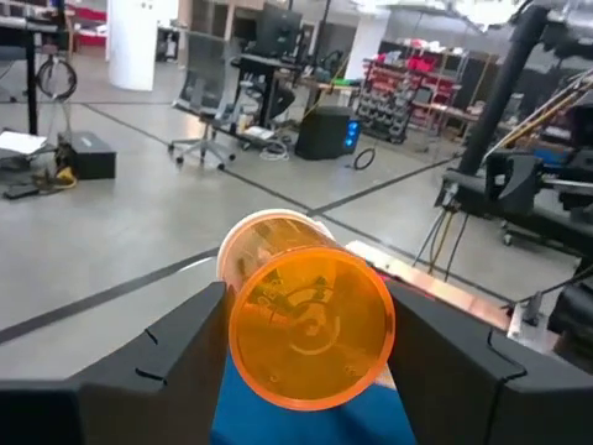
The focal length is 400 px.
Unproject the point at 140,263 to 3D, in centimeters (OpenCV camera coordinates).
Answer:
(-85.1, 22.5, 211.6)

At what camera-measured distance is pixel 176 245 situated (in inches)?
93.39

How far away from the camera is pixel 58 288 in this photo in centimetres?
179.7

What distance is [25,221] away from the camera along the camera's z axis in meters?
2.241

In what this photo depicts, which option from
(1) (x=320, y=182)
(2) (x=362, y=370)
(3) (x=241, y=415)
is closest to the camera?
(2) (x=362, y=370)

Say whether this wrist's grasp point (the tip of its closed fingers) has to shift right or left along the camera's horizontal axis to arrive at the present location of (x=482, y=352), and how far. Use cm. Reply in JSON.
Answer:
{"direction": "right", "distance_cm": 2.8}

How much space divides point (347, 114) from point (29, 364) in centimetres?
417.5

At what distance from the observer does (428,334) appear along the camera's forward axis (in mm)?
81

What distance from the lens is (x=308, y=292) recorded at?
0.087m

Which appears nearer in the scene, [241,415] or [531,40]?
[241,415]

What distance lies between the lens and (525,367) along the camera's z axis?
0.210 ft

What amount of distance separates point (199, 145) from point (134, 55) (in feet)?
7.507

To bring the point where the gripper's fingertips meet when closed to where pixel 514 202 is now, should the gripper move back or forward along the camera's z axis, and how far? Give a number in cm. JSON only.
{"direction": "forward", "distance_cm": 27.6}

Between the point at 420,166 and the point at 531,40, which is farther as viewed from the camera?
the point at 420,166

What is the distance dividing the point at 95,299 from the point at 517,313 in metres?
1.707

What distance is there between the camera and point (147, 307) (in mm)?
1822

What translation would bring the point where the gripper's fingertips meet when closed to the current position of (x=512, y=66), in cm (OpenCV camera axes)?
(49.6, -38.3, 85.0)

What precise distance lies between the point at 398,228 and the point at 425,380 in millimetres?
3422

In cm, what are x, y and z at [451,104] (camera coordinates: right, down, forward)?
(215.5, -165.0, 574.3)

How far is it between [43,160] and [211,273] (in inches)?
74.50

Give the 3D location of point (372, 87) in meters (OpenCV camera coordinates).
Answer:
(1.036, -1.868, 5.613)

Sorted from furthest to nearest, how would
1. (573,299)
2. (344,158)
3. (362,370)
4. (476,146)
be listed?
(344,158), (476,146), (573,299), (362,370)

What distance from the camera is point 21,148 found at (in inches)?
111.68

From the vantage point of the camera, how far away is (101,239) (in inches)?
88.94

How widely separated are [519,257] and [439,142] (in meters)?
3.071

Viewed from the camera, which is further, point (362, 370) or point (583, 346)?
point (583, 346)

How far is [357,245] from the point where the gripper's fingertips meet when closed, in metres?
0.773
